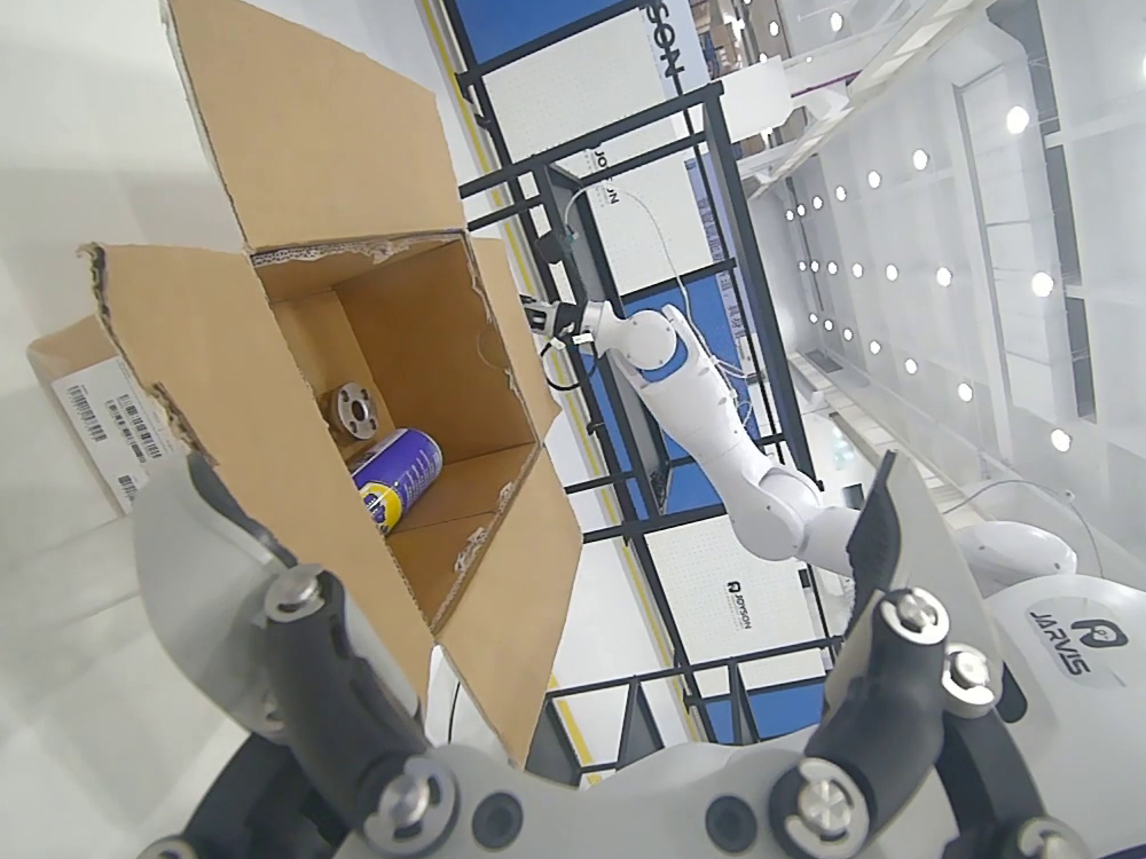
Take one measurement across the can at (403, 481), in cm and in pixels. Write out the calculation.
Real size ≈ 5.6 cm
Endpoints: (375, 454), (420, 498)
Size in pixels = sqrt((420 - 375)^2 + (498 - 454)^2) = 63 px
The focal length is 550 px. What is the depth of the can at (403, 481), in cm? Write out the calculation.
Distance from the camera = focal length * real size / size in pixels = 550 * 5.6 / 63 = 48.9 cm
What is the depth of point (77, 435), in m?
0.298
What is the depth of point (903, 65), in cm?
455.5
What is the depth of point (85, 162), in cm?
33.6
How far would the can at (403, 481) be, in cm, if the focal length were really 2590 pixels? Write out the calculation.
Distance from the camera = focal length * real size / size in pixels = 2590 * 5.6 / 63 = 230.2 cm
